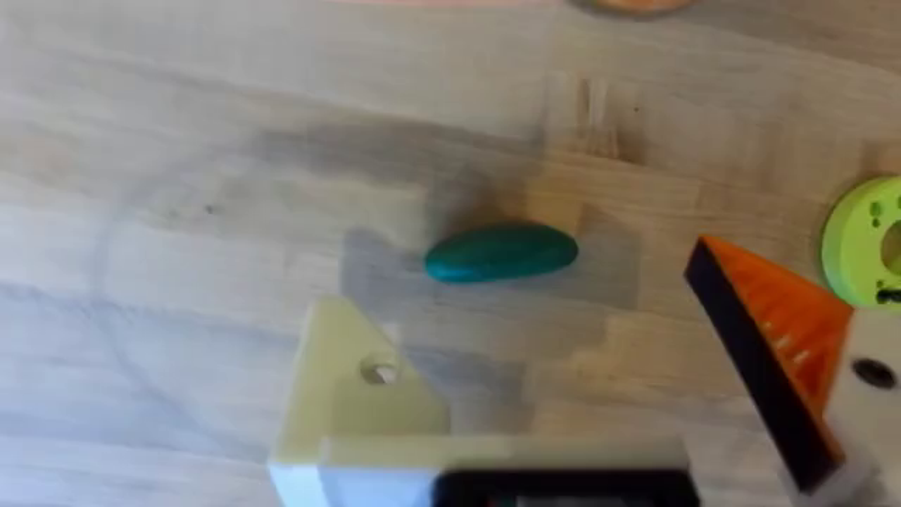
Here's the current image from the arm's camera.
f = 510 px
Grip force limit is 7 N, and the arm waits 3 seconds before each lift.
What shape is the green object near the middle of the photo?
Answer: It is a long oval with rounded ends.
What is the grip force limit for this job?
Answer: 7 N
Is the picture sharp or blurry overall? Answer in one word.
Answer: Blurry
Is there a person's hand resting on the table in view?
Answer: No, there is no hand in view.
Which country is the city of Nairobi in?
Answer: Kenya
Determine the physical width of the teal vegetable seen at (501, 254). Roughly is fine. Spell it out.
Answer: thirty-three millimetres
